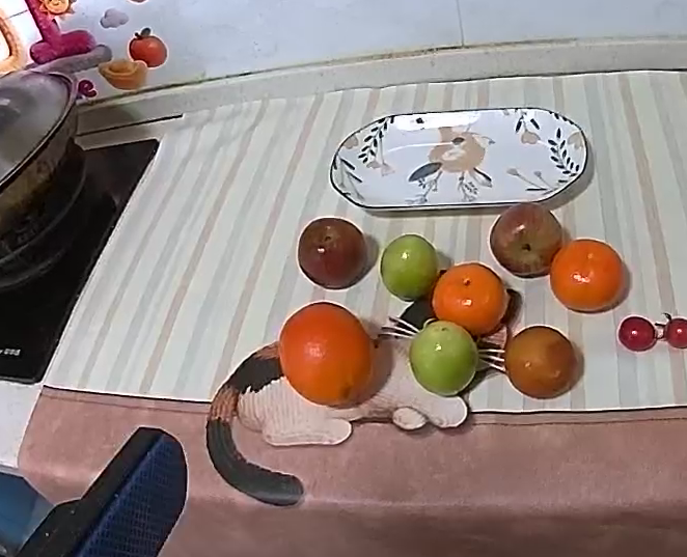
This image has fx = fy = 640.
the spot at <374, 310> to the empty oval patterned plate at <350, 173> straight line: 18.5 cm
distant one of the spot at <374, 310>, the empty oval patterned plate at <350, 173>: the empty oval patterned plate at <350, 173>
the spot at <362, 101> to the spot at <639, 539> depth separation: 39.0 cm
